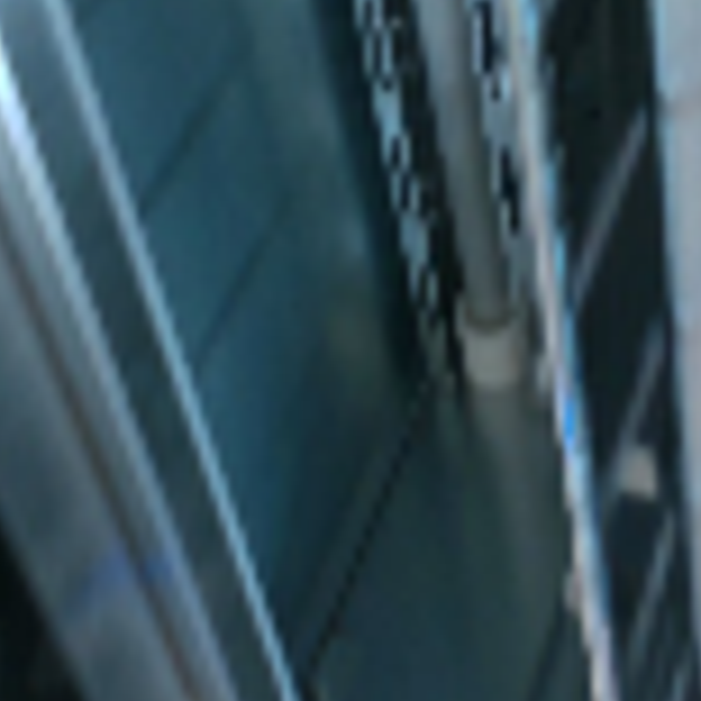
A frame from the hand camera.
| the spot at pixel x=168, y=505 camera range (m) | 0.16 |
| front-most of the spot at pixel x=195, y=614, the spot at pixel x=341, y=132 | spot at pixel x=195, y=614 |
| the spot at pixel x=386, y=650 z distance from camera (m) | 0.21 |
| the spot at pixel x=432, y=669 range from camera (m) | 0.21 |
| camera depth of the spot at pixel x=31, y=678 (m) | 0.15 |
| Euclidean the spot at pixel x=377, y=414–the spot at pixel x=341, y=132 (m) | 0.05 |
